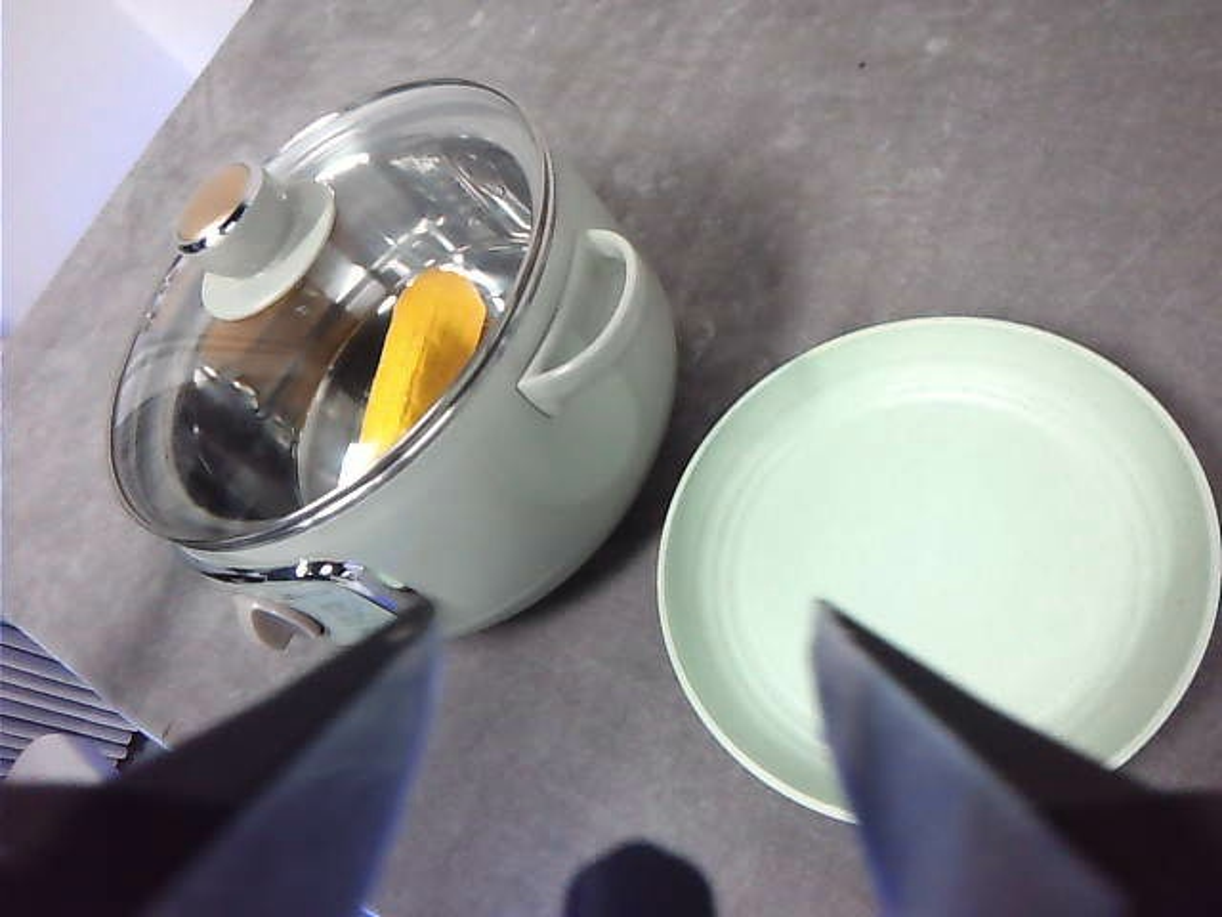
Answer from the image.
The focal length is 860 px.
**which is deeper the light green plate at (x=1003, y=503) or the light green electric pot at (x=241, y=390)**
light green electric pot

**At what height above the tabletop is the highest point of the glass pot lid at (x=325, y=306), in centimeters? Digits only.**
17.5

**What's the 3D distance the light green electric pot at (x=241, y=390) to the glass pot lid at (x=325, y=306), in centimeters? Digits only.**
6.6

